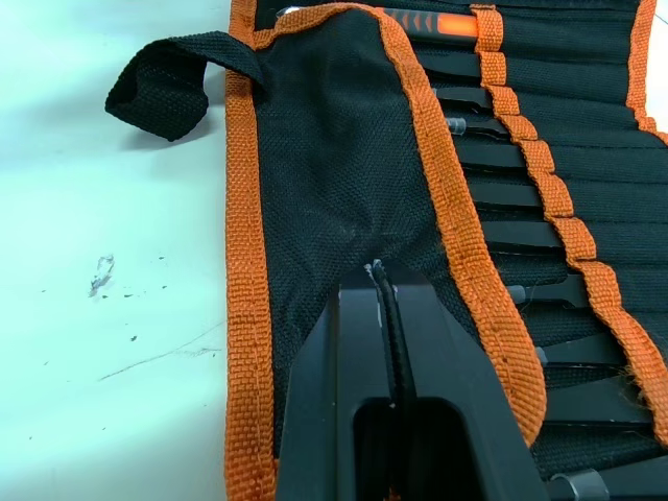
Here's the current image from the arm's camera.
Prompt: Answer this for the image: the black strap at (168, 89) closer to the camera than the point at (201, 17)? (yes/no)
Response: Yes.

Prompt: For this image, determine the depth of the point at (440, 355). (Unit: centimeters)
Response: 6.4cm.

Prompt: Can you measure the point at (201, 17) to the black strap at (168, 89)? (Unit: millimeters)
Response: 52mm.

